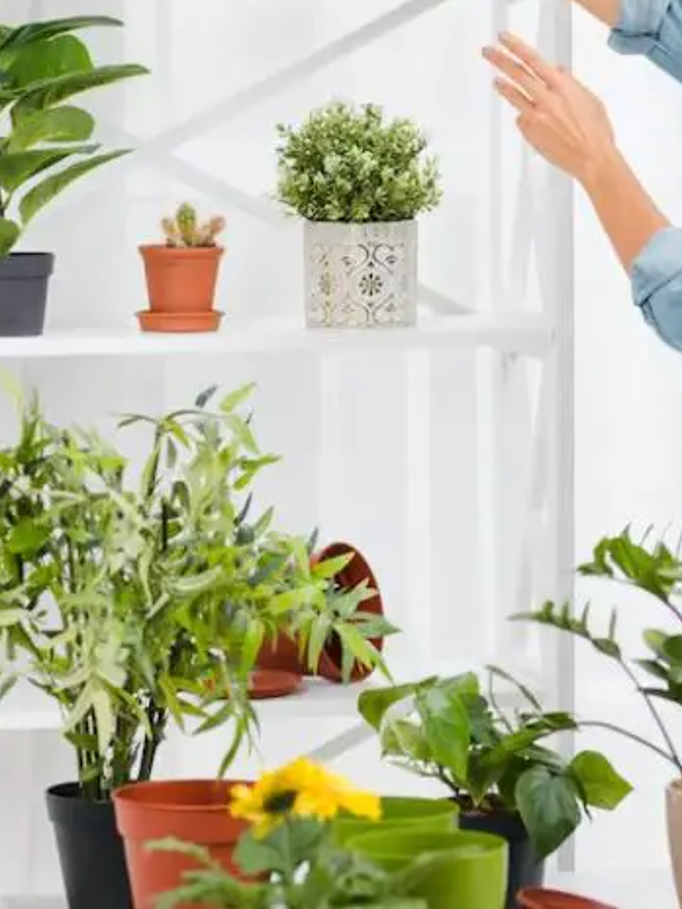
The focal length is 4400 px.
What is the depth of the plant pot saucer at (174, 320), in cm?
506.4
